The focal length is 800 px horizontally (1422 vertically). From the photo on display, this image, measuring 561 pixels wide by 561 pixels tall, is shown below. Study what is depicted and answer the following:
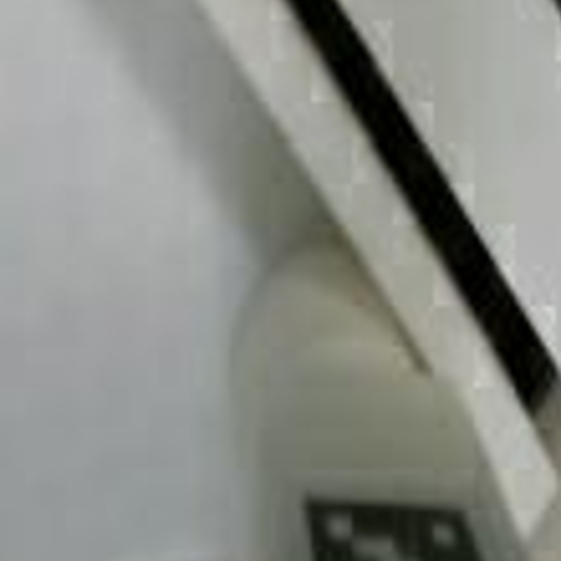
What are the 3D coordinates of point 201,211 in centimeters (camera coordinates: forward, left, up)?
(13.5, 1.3, 0.6)

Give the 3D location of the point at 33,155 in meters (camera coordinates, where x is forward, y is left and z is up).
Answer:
(0.132, 0.038, 0.011)

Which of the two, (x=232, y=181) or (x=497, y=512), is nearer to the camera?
(x=497, y=512)

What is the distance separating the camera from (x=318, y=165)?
108 millimetres

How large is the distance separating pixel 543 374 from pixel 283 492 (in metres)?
0.061

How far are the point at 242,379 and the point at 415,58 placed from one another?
4.1cm

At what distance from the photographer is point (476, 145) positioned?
0.362ft

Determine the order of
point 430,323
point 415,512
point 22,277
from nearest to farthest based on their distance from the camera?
point 415,512, point 430,323, point 22,277

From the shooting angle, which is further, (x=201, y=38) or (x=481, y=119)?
(x=201, y=38)

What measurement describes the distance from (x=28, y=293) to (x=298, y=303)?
0.045 metres

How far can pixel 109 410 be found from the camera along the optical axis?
0.140m

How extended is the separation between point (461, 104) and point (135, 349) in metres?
0.061

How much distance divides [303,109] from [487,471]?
3.6 cm

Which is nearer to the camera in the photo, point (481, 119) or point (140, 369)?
point (481, 119)

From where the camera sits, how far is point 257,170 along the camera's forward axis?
13.4 centimetres

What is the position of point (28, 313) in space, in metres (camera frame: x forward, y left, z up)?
(0.137, 0.041, -0.003)

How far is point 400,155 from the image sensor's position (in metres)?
0.128

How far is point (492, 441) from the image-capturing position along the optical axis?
0.392 ft

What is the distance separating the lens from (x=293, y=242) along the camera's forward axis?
0.448ft

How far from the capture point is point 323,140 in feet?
0.353

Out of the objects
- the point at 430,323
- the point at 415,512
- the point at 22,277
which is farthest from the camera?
the point at 22,277

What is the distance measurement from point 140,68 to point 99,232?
0.055ft

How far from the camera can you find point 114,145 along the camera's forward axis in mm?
132
